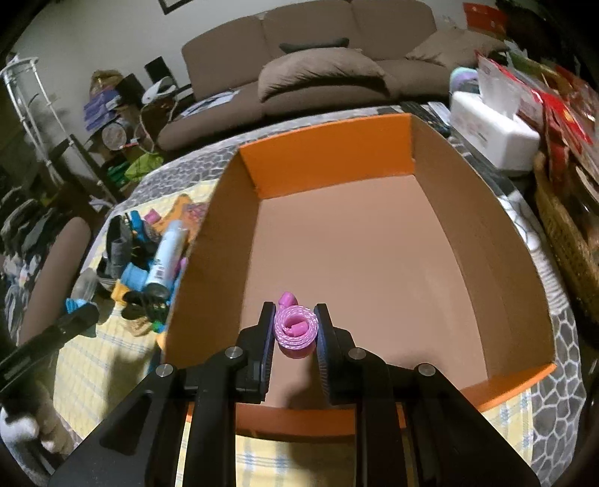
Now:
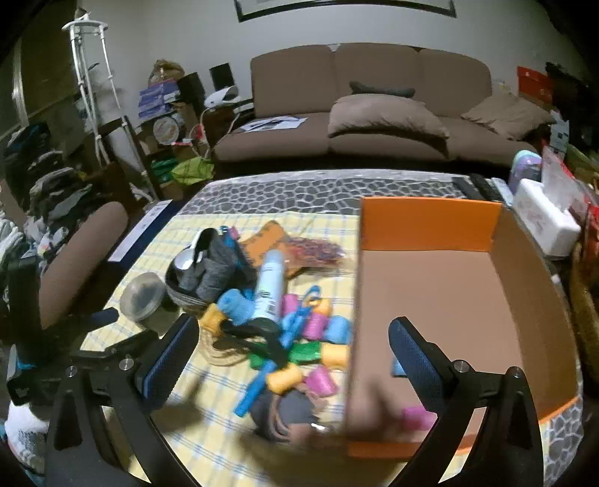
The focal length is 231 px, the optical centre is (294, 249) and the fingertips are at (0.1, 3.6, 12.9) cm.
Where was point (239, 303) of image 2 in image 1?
[131, 274]
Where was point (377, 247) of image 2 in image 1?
[276, 193]
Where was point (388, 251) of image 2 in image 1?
[289, 195]
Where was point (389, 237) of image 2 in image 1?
[283, 180]
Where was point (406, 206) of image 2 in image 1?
[292, 143]
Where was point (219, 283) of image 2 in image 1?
[119, 260]
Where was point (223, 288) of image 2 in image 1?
[124, 264]
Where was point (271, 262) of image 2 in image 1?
[169, 232]
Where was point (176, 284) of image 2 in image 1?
[102, 272]
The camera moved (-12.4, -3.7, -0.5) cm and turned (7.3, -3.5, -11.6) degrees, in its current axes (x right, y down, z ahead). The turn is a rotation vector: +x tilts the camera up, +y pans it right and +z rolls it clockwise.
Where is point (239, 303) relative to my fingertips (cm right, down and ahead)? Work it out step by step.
Match in image 1: (131, 274)
Lens distortion: too large to triangulate
Depth by eye ≈ 23.4 cm
Right of the camera ≈ -5.8 cm
Down from the camera ≈ 5.8 cm
Offset = (right, down, depth) - fingertips = (-5.8, 5.8, 23.4) - (0.1, 3.6, 12.9) = (-5.9, 2.2, 10.5) cm
Would closing now pinch that exact spot? no
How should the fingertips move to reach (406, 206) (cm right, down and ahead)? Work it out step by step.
Match in image 1: (292, 143)
Lens distortion: too large to triangulate
Depth by eye ≈ 28.8 cm
Right of the camera ≈ 15.5 cm
Down from the camera ≈ -5.8 cm
Offset = (right, down, depth) - fingertips = (15.5, -5.8, 28.8) - (0.1, 3.6, 12.9) = (15.4, -9.4, 15.9) cm
Would closing now pinch that exact spot? no
